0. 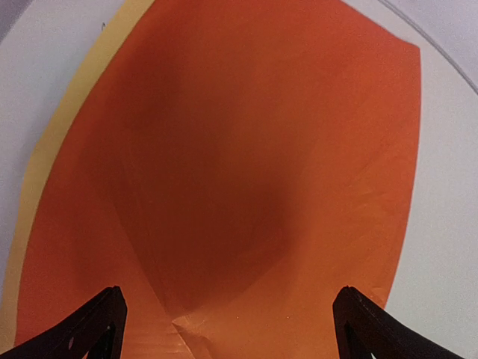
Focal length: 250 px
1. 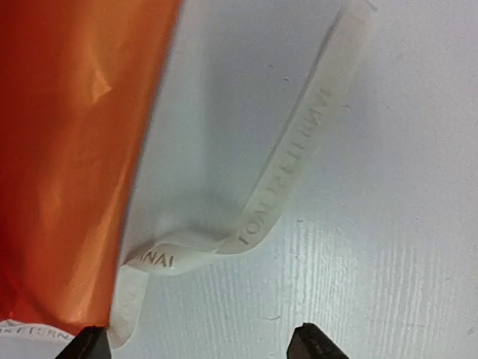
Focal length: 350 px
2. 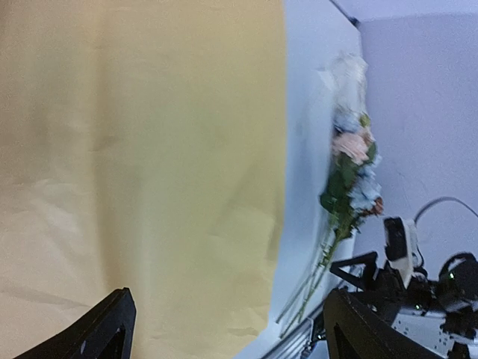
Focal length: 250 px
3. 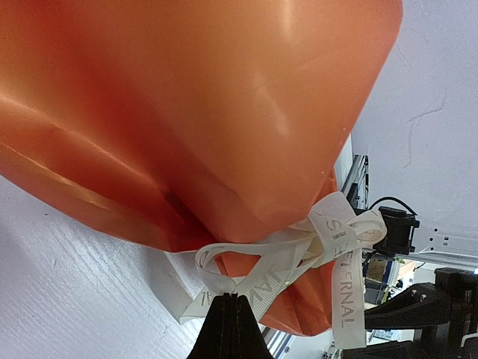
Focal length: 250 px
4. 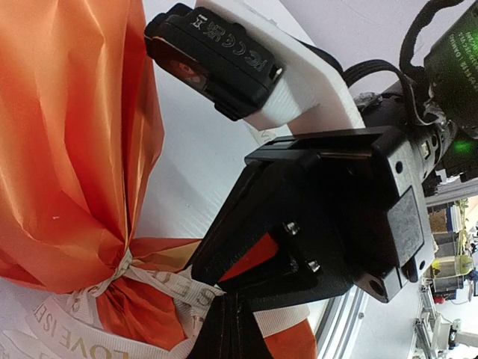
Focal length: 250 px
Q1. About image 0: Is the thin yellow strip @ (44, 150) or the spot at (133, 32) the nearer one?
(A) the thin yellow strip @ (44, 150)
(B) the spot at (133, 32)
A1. A

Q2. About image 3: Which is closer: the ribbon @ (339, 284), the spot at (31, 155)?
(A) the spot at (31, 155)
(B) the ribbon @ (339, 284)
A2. A

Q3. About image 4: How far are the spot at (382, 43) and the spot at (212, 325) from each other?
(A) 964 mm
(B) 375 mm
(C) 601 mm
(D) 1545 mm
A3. C

